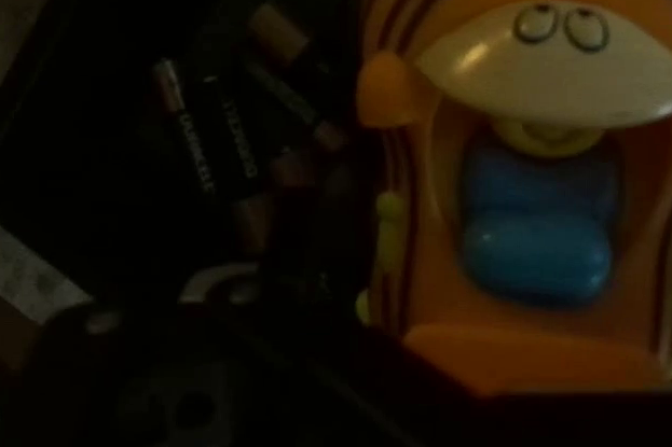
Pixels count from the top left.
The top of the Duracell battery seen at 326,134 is 1.7 cm above the work surface.
